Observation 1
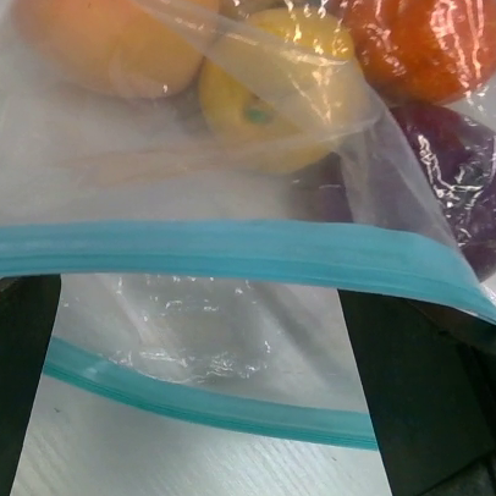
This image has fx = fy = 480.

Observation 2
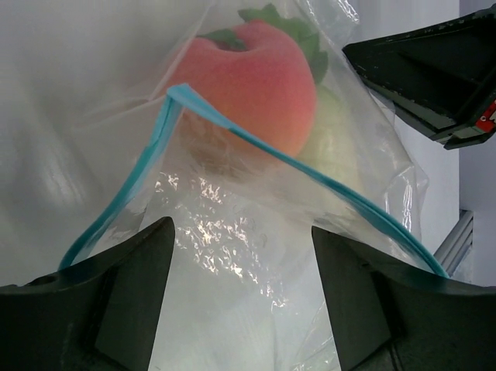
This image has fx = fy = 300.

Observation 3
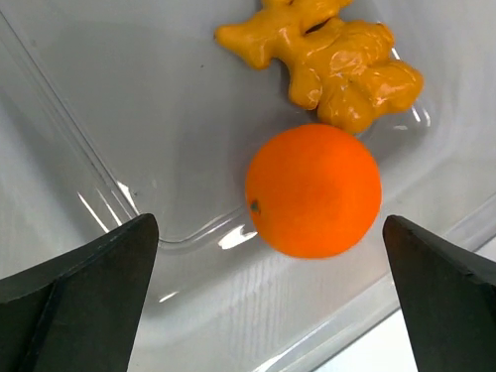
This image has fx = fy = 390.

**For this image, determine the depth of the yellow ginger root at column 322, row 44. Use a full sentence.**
The yellow ginger root at column 322, row 44 appears at a camera distance of 9.2 inches.

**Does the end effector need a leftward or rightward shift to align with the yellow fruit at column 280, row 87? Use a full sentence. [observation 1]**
Horizontally, the yellow fruit at column 280, row 87 is offset from the gripper to the right.

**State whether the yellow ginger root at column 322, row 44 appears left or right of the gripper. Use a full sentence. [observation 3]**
Measured against the claw, the yellow ginger root at column 322, row 44 lies right.

